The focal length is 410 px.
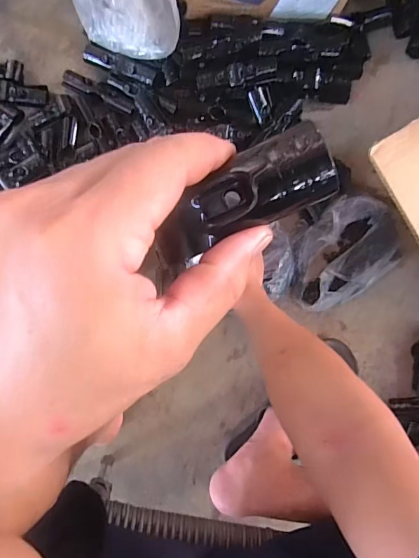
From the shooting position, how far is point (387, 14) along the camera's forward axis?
75.4 cm

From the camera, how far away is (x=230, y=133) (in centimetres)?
68.0

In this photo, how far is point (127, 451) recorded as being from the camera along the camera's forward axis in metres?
0.69

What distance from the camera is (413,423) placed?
731 millimetres

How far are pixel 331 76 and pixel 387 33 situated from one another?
0.549 feet

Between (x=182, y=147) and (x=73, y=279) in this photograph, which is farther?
(x=182, y=147)

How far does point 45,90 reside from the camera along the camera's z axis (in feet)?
2.22

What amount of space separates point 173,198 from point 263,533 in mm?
527

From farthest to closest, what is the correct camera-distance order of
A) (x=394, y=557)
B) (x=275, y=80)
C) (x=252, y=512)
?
(x=275, y=80) → (x=252, y=512) → (x=394, y=557)

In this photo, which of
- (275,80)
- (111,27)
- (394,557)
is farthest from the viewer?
(275,80)

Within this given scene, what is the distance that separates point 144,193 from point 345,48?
28.84 inches

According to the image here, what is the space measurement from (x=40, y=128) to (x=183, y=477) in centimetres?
64.8

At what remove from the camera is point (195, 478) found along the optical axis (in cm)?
70.4

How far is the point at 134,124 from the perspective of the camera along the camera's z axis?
68.7 cm

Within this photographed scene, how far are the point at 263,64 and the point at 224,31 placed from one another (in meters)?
0.08

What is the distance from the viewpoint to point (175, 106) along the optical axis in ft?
2.23

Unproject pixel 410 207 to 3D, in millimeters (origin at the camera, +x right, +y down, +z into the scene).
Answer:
(279, -102, 594)

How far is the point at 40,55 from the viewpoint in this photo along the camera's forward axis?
2.246 ft

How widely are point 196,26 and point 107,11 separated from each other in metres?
0.15

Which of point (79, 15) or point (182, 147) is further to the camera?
point (79, 15)

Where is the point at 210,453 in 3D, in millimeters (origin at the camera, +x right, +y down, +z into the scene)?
(-2, 303, 712)

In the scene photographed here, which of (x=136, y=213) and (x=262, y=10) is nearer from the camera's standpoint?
(x=136, y=213)

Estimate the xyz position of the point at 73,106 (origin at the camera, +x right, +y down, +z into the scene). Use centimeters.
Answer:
(-23.5, -29.6, 67.0)
